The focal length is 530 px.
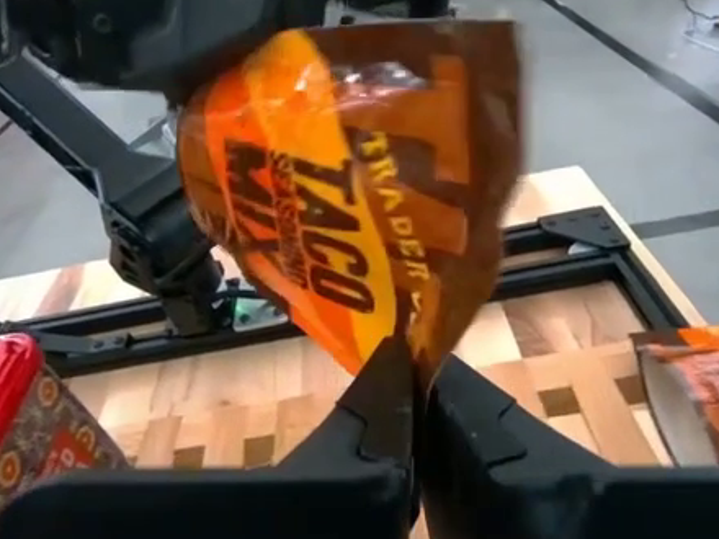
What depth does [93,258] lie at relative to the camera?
75.41 inches

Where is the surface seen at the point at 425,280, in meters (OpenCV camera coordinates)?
(0.011, 0.002, 0.091)

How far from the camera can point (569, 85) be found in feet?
7.777

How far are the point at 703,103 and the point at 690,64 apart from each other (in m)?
0.393

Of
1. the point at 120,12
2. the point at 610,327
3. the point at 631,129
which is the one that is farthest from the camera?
the point at 631,129

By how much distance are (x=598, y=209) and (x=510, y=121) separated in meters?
0.455

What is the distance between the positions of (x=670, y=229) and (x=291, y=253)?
1712 mm

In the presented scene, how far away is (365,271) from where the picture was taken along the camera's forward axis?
9.7 centimetres

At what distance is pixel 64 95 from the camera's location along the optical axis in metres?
0.410

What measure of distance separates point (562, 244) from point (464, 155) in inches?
16.72

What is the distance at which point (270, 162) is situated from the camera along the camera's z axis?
0.102m

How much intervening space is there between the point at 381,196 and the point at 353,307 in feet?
0.081

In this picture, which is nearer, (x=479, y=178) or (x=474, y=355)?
(x=479, y=178)

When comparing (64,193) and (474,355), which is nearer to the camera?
(474,355)

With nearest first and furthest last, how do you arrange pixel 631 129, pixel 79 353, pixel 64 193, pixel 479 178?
pixel 479 178 < pixel 79 353 < pixel 631 129 < pixel 64 193

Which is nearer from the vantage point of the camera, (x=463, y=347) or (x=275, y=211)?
(x=275, y=211)

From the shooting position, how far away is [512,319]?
43.4cm

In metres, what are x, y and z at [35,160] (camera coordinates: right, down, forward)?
(-1.741, -0.582, 2.805)

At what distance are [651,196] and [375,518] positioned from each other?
189.9cm

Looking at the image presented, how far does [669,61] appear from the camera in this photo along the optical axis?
93.41 inches

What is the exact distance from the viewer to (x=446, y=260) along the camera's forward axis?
0.088m

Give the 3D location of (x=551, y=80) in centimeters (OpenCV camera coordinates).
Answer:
(88.5, -86.9, 243.3)

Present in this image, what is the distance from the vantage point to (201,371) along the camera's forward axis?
17.90 inches
